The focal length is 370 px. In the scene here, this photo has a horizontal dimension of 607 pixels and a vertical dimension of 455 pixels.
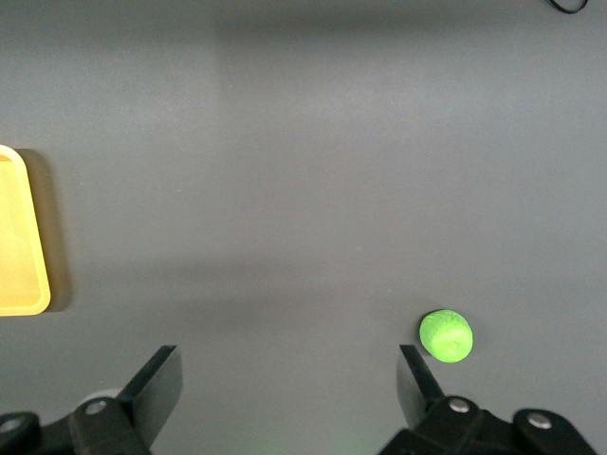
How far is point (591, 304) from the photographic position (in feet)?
1.939

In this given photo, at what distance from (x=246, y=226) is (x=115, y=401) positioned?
462 mm

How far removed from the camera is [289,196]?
56.3 centimetres

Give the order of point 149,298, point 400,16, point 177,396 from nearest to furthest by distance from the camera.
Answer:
1. point 177,396
2. point 400,16
3. point 149,298

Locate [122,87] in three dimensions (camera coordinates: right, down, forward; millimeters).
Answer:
(-269, -208, 535)

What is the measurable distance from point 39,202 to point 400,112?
57.2 cm

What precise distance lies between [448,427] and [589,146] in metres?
0.617

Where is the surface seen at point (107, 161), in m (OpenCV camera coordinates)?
(-0.302, -0.103, 0.556)

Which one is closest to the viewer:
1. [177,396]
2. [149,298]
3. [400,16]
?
[177,396]

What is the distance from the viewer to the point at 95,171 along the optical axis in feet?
1.833

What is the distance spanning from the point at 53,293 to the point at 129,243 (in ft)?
0.525

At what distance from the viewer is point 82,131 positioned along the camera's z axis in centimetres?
54.7

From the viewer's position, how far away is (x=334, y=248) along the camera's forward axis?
0.578 m

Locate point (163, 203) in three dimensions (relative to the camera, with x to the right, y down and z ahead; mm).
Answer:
(-220, -40, 567)

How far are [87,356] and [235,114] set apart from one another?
47.7 centimetres

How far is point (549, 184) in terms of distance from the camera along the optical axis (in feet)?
1.820

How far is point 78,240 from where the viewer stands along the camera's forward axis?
1.904 ft

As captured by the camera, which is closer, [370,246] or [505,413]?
[370,246]

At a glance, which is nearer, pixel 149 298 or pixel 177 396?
pixel 177 396

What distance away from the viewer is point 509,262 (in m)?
0.579

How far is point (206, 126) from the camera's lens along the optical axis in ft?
1.784

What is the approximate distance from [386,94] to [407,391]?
0.481 metres
